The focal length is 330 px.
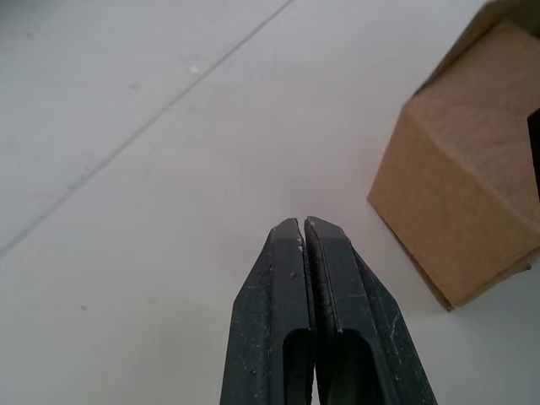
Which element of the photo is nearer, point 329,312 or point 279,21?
point 329,312

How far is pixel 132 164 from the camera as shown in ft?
0.630

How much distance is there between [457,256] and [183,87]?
7.70 inches

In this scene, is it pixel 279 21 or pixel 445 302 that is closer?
pixel 445 302

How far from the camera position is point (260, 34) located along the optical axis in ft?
0.864

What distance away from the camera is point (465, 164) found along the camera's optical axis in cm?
10.7

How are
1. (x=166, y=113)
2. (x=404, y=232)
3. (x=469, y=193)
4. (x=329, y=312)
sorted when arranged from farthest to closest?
1. (x=166, y=113)
2. (x=404, y=232)
3. (x=469, y=193)
4. (x=329, y=312)

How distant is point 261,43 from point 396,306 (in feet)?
0.795

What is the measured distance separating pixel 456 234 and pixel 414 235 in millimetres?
29

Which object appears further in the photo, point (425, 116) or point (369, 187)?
point (369, 187)

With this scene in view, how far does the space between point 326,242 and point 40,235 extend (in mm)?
159

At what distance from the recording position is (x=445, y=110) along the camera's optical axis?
120 mm

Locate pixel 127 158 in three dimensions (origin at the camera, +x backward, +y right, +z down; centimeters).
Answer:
(-19.5, -8.4, -2.6)

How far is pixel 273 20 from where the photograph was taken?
0.273 metres

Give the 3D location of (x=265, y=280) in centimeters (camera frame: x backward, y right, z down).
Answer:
(-6.9, -0.1, 1.6)

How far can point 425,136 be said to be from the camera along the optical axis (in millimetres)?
120

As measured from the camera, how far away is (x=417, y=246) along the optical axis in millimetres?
152

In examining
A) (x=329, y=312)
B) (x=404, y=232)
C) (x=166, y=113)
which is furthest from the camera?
(x=166, y=113)

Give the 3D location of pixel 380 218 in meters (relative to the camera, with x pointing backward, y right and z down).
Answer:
(-0.170, 0.056, 0.008)

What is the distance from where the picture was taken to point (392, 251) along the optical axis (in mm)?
160

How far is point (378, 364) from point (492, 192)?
73 millimetres

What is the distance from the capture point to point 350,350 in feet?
0.194
